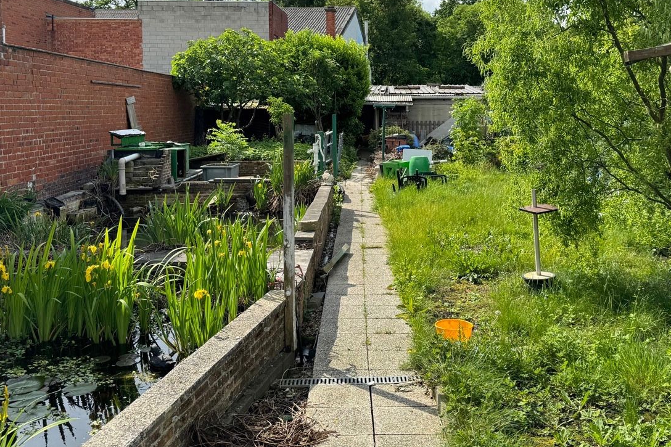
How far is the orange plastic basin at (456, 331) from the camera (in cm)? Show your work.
Endpoints: (434, 326), (473, 328)
Physical size ≈ 29.6 cm
Apparent size = √((473 − 434)² + (328 − 326)²) = 39 px
Focal length ≈ 650 px
Depth = focal length × physical size / apparent size = 650 × 29.6 / 39 = 493.3 cm
